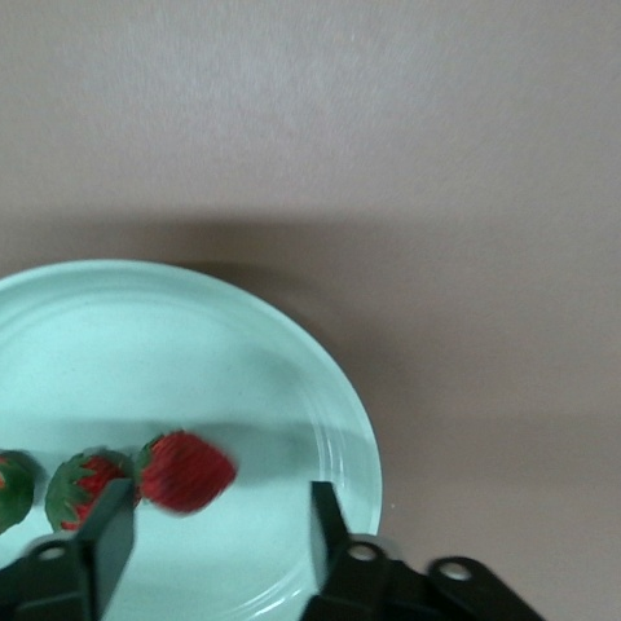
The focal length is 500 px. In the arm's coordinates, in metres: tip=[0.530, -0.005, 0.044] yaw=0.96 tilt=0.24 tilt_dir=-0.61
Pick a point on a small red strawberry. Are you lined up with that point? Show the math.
Small red strawberry: pixel (184, 471)
Where the gripper would land: (225, 454)
Error right in the picture: about -0.014 m
Error up in the picture: about 0.000 m
Picture right, in the arm's axes = (cos(yaw), sin(yaw)) = (cos(0.96), sin(0.96)) = (0.574, 0.819)
Picture up, in the arm's axes = (-sin(yaw), cos(yaw)) = (-0.819, 0.574)
Move = error right * picture right + error up * picture up = -0.014 * (0.574, 0.819) + 0.000 * (-0.819, 0.574) = (-0.008, -0.011) m
New position = tip + move = (0.530, -0.005) + (-0.008, -0.011) = (0.522, -0.016) m
Length of the move = sqrt((-0.008)^2 + (-0.011)^2) = 0.014 m
Lined up (within 0.02 m)? 0.014 < 0.02, so yes
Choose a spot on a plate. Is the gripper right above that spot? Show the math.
Plate: pixel (65, 359)
Where the gripper would land: (225, 454)
Error right in the picture: about -0.063 m
Error up in the picture: about 0.033 m
Picture right, in the arm's axes = (cos(yaw), sin(yaw)) = (cos(0.96), sin(0.96)) = (0.574, 0.819)
Picture up, in the arm's axes = (-sin(yaw), cos(yaw)) = (-0.819, 0.574)
Move = error right * picture right + error up * picture up = -0.063 * (0.574, 0.819) + 0.033 * (-0.819, 0.574) = (-0.063, -0.033) m
New position = tip + move = (0.530, -0.005) + (-0.063, -0.033) = (0.467, -0.038) m
Length of the move = sqrt((-0.063)^2 + (-0.033)^2) = 0.071 m
Lined up (within 0.02 m)? 0.071 >= 0.02, so no
